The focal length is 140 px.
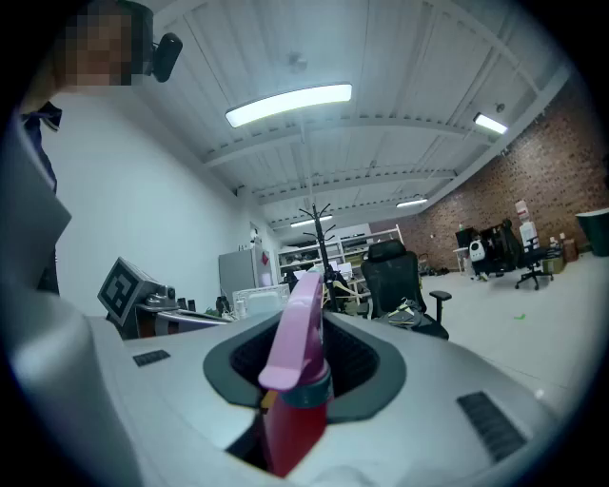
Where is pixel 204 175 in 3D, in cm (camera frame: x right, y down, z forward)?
(-140.7, -92.4, 165.1)

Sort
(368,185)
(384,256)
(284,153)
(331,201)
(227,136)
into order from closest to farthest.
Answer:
(384,256)
(227,136)
(284,153)
(368,185)
(331,201)

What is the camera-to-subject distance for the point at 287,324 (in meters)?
0.070

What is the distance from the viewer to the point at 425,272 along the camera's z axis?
367.3 centimetres

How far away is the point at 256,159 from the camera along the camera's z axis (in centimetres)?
201.9

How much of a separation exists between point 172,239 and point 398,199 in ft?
17.525

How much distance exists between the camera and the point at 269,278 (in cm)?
194.6

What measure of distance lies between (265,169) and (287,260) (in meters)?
2.879

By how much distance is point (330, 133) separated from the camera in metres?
1.678

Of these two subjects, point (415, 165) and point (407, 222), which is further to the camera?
point (407, 222)

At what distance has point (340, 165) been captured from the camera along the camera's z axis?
2476 millimetres

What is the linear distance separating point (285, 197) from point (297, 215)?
4.667ft

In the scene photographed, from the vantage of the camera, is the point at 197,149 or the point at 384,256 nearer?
the point at 384,256

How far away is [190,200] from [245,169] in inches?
44.79

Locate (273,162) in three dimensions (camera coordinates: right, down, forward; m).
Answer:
(-0.523, -1.315, 2.162)

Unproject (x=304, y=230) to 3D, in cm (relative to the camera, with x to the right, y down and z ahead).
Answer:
(-1.3, -38.1, 487.4)

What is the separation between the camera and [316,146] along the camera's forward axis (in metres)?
1.954

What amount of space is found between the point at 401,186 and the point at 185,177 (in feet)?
15.230

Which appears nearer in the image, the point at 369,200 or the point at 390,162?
the point at 390,162

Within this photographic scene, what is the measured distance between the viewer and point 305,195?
3.001m

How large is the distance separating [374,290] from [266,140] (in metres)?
2.078

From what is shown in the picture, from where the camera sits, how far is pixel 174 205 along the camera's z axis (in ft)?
3.730

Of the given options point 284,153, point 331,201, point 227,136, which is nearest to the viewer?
point 227,136
